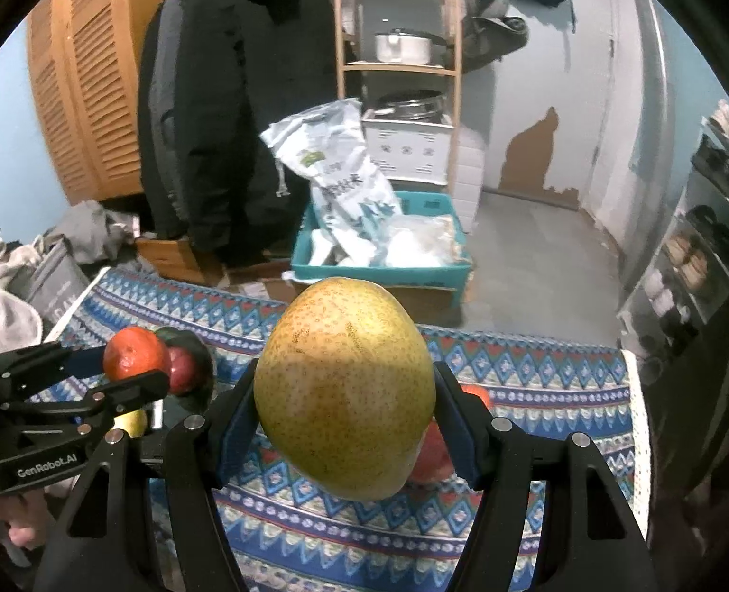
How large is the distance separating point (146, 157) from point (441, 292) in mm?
791

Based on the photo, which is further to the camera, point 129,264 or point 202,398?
point 129,264

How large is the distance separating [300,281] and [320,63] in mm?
561

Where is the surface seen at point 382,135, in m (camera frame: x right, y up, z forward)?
(0.047, 0.392, 0.642)

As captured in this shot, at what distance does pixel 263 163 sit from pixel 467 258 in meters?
0.497

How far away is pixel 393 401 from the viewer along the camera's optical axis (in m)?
0.081

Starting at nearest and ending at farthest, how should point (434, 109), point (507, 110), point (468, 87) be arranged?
point (434, 109)
point (468, 87)
point (507, 110)

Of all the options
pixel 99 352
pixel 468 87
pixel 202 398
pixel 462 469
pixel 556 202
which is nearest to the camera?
pixel 462 469

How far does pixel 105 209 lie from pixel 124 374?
1191 millimetres

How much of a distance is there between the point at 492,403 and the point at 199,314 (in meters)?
0.479

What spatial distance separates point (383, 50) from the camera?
550 millimetres

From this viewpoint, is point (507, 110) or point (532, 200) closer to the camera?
point (507, 110)

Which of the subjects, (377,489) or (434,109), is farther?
(434,109)

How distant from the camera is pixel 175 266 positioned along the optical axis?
0.917m

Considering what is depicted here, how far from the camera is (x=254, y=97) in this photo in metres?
0.480

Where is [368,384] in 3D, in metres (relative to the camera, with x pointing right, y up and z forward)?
(0.001, -0.025, 0.080)

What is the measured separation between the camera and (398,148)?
0.663 m

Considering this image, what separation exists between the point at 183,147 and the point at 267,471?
610mm

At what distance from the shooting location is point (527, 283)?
3.324 feet

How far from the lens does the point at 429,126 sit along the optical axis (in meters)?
0.602

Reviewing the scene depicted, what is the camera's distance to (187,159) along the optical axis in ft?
1.575

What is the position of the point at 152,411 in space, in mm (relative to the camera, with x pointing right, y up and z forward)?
(-317, -177, 331)

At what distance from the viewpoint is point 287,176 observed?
1.797ft
